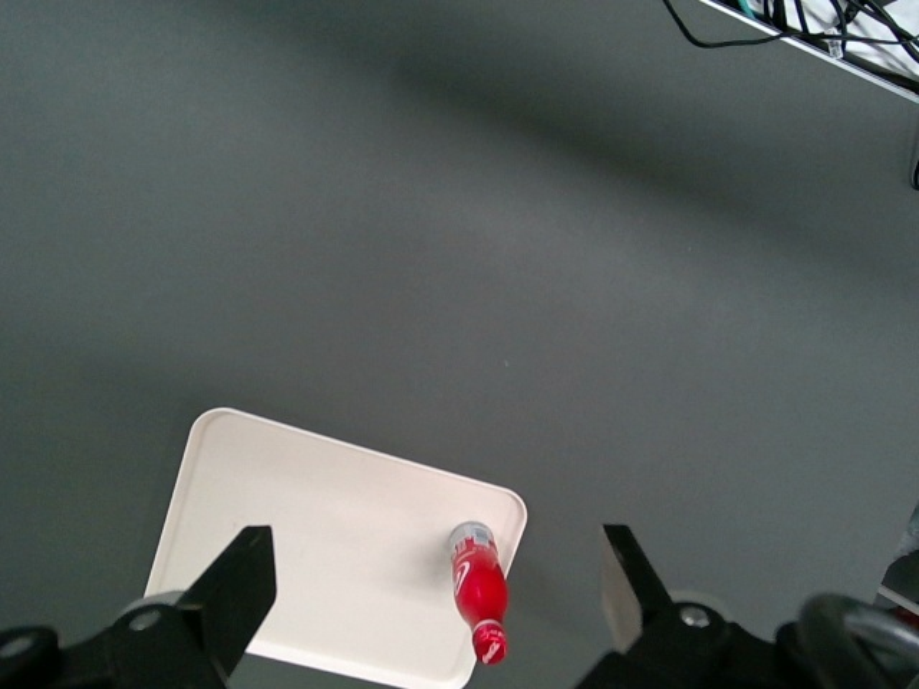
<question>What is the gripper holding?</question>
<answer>Nothing</answer>
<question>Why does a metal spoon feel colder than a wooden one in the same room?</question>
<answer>Metal conducts heat away from your hand faster than wood does.</answer>
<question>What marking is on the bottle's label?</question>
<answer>White lettering on red</answer>
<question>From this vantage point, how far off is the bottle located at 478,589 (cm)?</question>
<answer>50.4 cm</answer>
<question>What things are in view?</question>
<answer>Tray, red bottle, black cables, gripper fingers, grey surface</answer>
